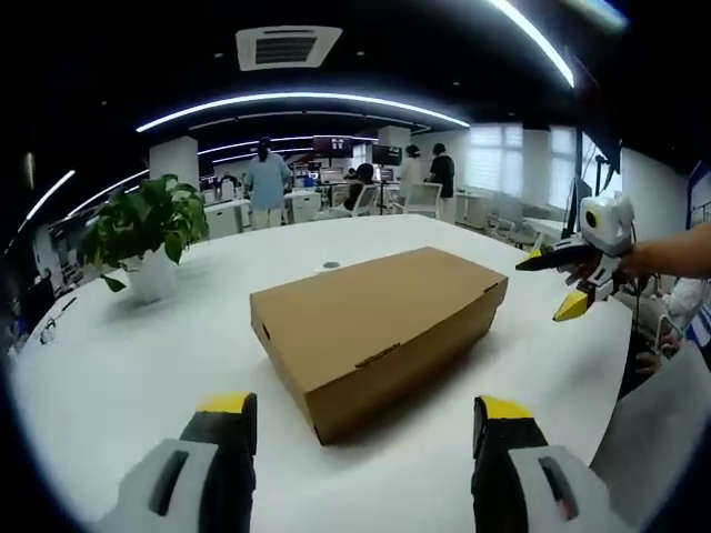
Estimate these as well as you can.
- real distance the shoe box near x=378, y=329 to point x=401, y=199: 283 cm
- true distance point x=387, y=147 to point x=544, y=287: 348 cm
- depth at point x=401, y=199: 274 cm
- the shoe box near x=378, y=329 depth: 19 cm
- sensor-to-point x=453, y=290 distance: 26 cm
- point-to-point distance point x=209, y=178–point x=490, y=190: 672 cm
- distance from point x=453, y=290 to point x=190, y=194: 62 cm
